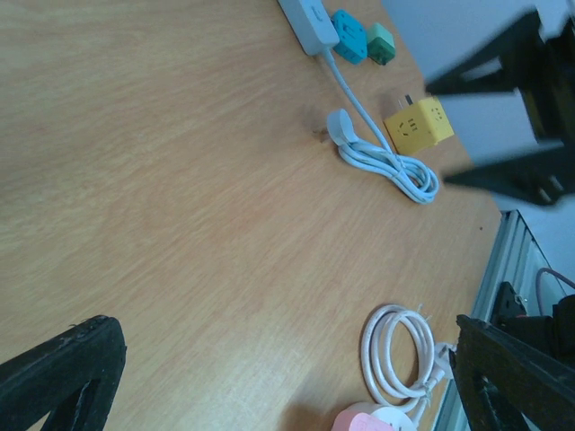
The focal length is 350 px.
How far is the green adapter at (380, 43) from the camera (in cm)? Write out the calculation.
Real span ~ 5.6 cm
Opposite edges: (380, 24), (382, 64)
Span in the image = sqrt((382 - 380)**2 + (64 - 24)**2) = 40 px
Distance = focal length * real span / span in the image = 350 * 5.6 / 40 = 49.0 cm
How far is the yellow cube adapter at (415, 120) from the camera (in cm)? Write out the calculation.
Real span ~ 6.1 cm
Opposite edges: (408, 105), (428, 147)
Span in the image = sqrt((428 - 408)**2 + (147 - 105)**2) = 47 px
Distance = focal length * real span / span in the image = 350 * 6.1 / 47 = 45.4 cm
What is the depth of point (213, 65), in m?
0.33
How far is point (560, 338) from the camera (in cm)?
43.7
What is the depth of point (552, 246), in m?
0.71
